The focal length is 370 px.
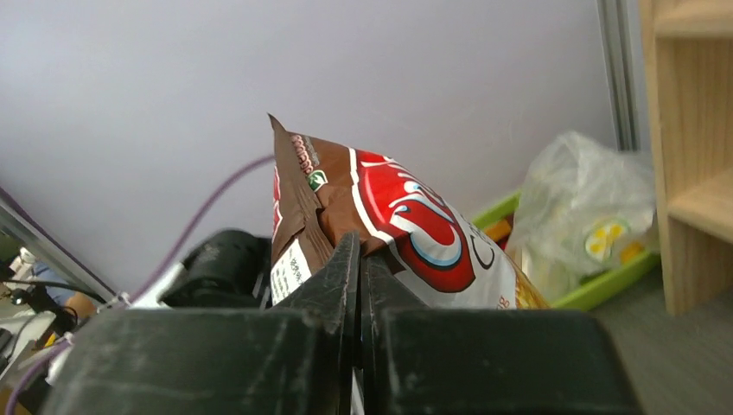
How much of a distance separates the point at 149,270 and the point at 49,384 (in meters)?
0.335

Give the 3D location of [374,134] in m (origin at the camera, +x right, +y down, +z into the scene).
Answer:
(0.011, -0.131, 0.661)

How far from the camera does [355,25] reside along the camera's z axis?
0.578m

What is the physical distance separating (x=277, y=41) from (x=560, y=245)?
19.79 inches

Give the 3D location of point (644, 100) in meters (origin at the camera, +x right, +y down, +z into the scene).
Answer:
(0.529, -0.207, 0.709)

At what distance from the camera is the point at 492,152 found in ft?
2.405

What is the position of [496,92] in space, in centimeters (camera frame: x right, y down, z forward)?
(23.4, -21.3, 68.0)

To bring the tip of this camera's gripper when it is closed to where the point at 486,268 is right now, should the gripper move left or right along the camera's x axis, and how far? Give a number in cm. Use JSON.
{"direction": "right", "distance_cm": 5.4}

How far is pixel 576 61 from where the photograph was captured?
27.27 inches

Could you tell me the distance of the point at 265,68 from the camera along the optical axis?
0.575 meters

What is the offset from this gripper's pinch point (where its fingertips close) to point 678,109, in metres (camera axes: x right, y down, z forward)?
(0.319, -0.118, 0.227)

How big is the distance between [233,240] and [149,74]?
0.366m

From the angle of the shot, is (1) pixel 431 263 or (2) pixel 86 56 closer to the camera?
(1) pixel 431 263

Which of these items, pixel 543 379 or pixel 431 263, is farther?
pixel 431 263

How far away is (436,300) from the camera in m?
0.146

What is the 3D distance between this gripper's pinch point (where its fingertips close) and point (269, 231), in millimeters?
575

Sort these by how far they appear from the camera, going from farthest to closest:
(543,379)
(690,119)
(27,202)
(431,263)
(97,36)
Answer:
(27,202) → (97,36) → (690,119) → (431,263) → (543,379)

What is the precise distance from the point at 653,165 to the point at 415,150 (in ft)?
1.176

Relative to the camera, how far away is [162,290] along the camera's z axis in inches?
12.67

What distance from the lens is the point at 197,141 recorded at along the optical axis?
1.955 feet

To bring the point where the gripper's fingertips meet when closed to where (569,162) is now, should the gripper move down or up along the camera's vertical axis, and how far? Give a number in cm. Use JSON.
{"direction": "up", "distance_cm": 7.7}

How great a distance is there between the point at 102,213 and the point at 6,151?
0.146 metres

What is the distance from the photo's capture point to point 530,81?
0.688m

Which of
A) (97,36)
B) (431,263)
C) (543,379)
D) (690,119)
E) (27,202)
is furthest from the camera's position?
(27,202)

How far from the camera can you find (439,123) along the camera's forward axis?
26.79 inches

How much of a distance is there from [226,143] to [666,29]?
0.572 metres

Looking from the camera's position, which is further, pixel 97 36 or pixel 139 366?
pixel 97 36
